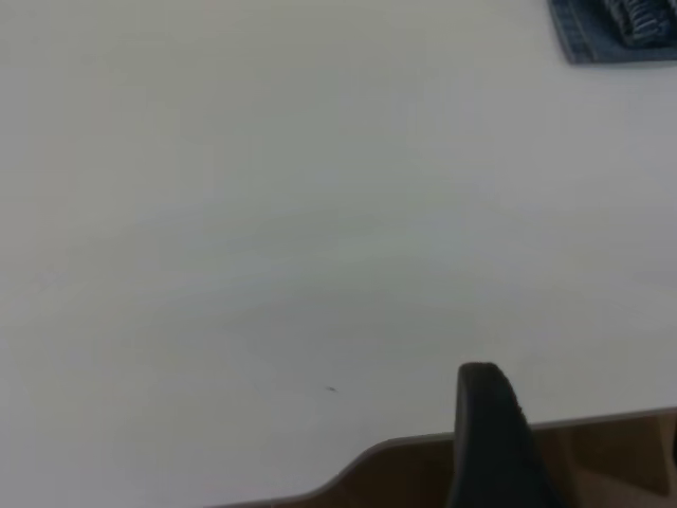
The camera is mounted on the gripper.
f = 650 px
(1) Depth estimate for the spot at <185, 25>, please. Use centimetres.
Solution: That's 54.0 cm.
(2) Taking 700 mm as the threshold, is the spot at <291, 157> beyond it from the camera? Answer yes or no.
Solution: No.
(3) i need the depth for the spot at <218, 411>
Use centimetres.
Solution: About 37.2 cm.
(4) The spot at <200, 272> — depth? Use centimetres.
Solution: Close to 42.3 cm.
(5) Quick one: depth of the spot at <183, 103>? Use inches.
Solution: The spot at <183, 103> sits about 19.7 in away.
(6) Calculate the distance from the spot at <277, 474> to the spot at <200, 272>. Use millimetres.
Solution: Just about 142 mm.
